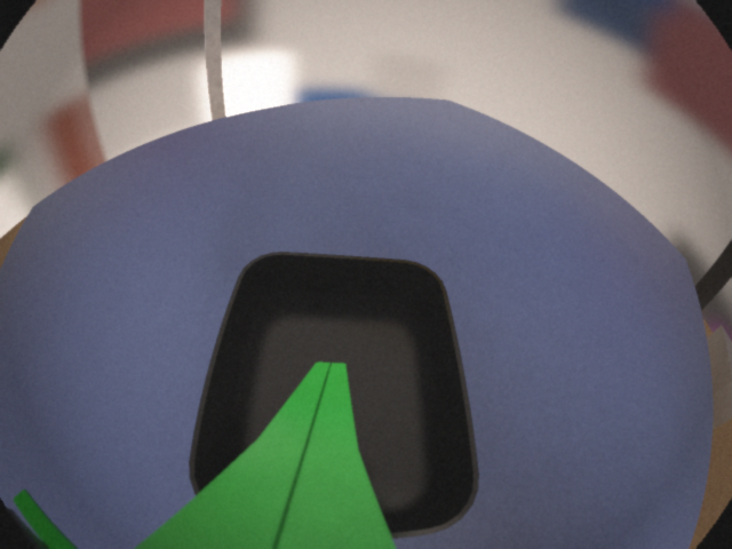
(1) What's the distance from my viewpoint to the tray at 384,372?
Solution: Roughly 0.154 metres.
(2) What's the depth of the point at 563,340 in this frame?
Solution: Roughly 0.182 metres.
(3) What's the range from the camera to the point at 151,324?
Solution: Roughly 0.153 metres.
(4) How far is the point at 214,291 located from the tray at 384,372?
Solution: Roughly 0.138 metres.
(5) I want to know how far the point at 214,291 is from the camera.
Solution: Roughly 0.182 metres.
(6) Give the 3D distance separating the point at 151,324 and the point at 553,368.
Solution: Roughly 0.310 metres.
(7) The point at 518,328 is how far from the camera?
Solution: Roughly 0.187 metres.
